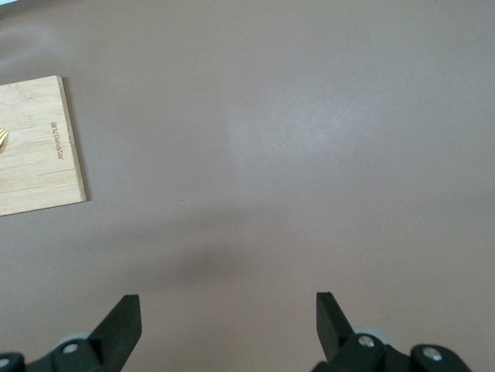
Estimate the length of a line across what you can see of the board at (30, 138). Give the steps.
Actual span ≈ 23.1 cm
Edges: (21, 82), (43, 207)
Span in pixels = √((43 - 21)² + (207 - 82)²) = 127 px
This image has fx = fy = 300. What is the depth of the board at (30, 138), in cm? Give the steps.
Depth = focal length · actual span / span in pixels = 300 · 23.1 / 127 = 54.6 cm
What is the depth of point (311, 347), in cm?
58.3
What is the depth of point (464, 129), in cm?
54.5
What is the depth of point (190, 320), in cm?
58.5
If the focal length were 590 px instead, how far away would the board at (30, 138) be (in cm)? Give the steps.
Depth = focal length · actual span / span in pixels = 590 · 23.1 / 127 = 107.3 cm
